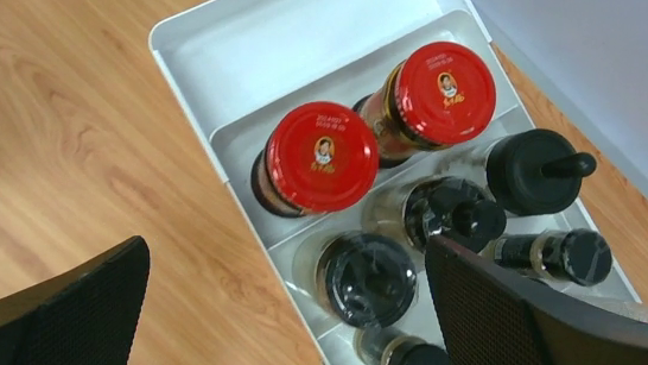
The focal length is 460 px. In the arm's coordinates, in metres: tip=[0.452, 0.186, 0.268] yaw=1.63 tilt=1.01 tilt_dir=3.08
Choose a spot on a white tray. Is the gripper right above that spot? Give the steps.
White tray: pixel (322, 27)
Going straight down, the gripper lands at: (234, 247)
Error right in the image ≈ 0.076 m
Error up in the image ≈ 0.200 m
Image right, in the arm's axes = (cos(yaw), sin(yaw)) = (cos(1.63), sin(1.63)) = (-0.059, 0.998)
Image up, in the arm's axes = (-sin(yaw), cos(yaw)) = (-0.998, -0.059)
Move = error right × image right + error up × image up = 0.076 × (-0.059, 0.998) + 0.200 × (-0.998, -0.059) = (-0.204, 0.064) m
Goal = tip + move = (0.452, 0.186) + (-0.204, 0.064) = (0.248, 0.250) m
Length of the move = √((-0.204)² + 0.064²) = 0.214 m
Lined up (within 0.02 m)? 0.214 ≥ 0.02, so no
